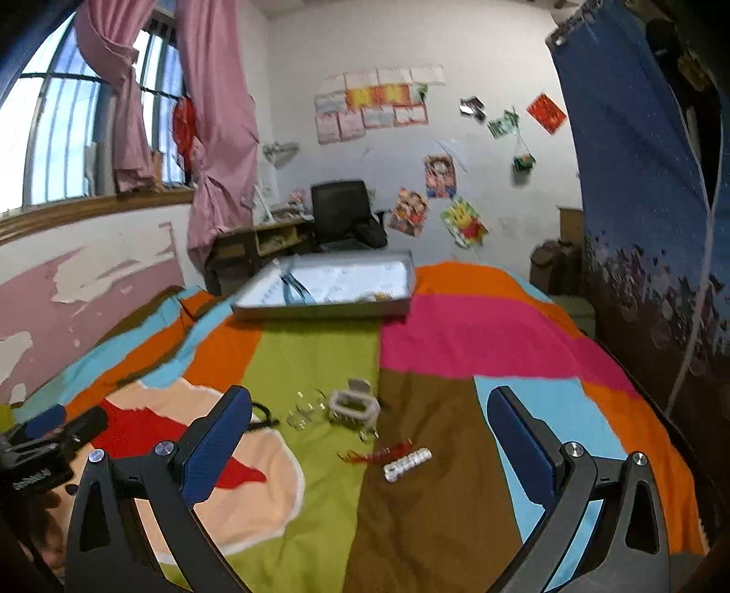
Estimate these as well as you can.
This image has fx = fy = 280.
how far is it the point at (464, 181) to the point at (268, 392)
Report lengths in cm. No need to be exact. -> 222 cm
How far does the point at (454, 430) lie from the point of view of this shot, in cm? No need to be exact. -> 29 cm
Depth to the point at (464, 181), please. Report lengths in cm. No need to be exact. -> 203 cm
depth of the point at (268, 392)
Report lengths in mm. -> 384 mm
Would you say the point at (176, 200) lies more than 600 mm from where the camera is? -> yep
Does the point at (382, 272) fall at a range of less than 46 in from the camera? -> yep
